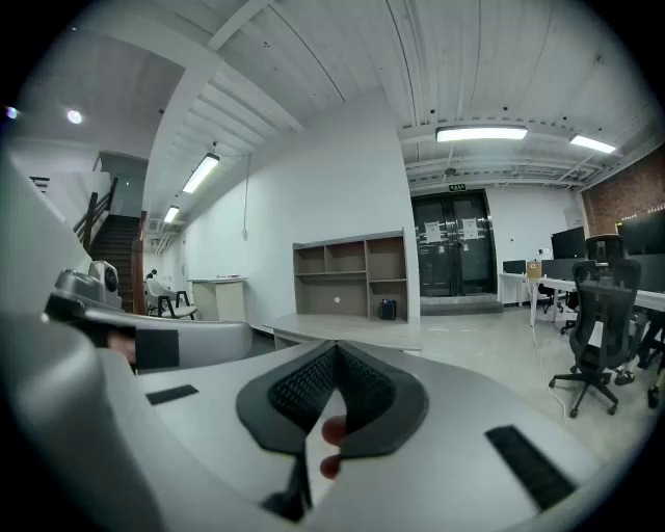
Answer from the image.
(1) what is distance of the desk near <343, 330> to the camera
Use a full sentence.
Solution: The estimated depth of the desk near <343, 330> from the camera is 0.87 metres.
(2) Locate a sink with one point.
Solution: I can't see the sink here.
